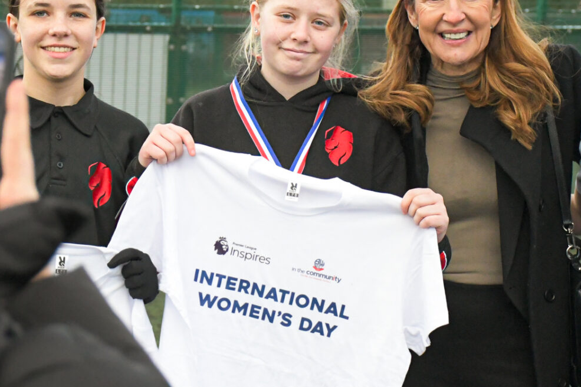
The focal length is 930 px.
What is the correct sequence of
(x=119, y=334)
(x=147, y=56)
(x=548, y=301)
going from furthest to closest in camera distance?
(x=147, y=56)
(x=548, y=301)
(x=119, y=334)

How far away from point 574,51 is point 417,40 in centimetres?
46

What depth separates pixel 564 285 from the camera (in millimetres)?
2580

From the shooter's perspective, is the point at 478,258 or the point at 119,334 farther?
the point at 478,258

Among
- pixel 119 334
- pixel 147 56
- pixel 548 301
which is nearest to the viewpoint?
pixel 119 334

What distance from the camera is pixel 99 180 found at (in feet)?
9.05

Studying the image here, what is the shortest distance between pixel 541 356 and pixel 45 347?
195 centimetres

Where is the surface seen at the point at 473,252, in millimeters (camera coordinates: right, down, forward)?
(503, 162, 2583)

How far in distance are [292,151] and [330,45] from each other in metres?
0.33

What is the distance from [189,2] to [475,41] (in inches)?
205

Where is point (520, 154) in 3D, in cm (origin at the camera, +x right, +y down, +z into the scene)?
(63, -11, 256)

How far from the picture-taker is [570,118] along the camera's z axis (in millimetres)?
2711

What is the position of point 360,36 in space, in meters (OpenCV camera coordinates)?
(0.60, -1.34, 7.94)

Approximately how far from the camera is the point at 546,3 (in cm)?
804

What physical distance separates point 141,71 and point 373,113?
16.5 feet

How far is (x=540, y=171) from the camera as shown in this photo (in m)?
2.57

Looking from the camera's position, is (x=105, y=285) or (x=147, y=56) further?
(x=147, y=56)

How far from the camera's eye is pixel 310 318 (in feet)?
8.61

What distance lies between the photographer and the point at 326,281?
2620mm

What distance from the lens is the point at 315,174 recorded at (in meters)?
2.66

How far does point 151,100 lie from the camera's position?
7.47 meters

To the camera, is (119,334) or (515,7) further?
(515,7)

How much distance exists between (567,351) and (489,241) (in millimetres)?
367
